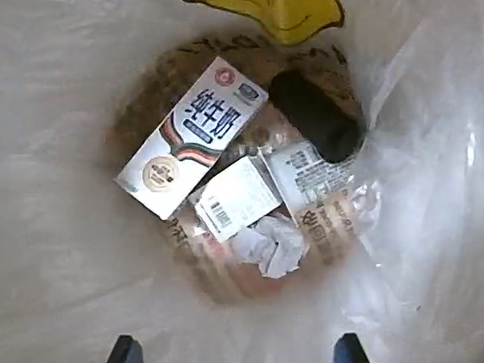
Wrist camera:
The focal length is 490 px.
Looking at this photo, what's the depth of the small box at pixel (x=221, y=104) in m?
Approx. 0.342 meters.
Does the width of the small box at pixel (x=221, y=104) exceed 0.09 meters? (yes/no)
No.
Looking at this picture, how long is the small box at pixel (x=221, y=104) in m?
Approx. 0.115 meters.
